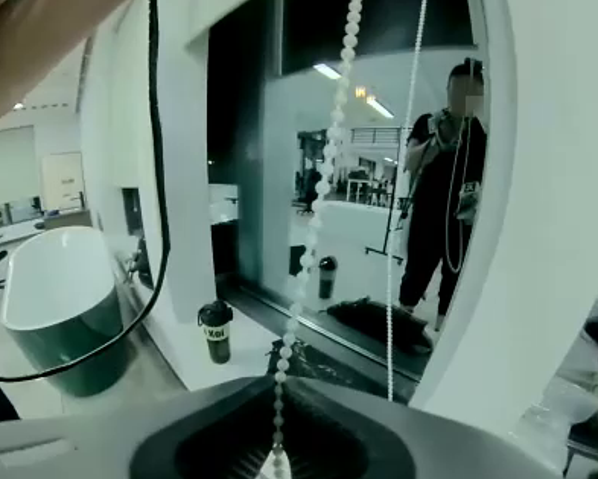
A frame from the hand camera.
Find the real distance, not the image one, between the point at (181, 283) and the cup at (210, 330). Tell me briefly.
278 mm or so.

Next, the distance between the point at (419, 377) and the point at (174, 180). Tell me briefly.
Close to 912 mm.

What distance is the cup at (210, 330) from the camera at? Tell me briefly.
It's 544 mm away.

Tell me whether the point at (175, 234) is closer to the camera than the point at (419, 377).
No

Guess how far the point at (276, 198) is from the lens. Tell me briefly.
The point at (276, 198) sits about 999 mm away.

Guess how far the point at (174, 180) is from the lens. Tell me briefly.
651 mm or so.

Is the point at (291, 95) nearer than 500 mm to the camera or not?
No

Give me the range from the camera to the point at (181, 283). Tell me briefly.
It's about 737 mm away.

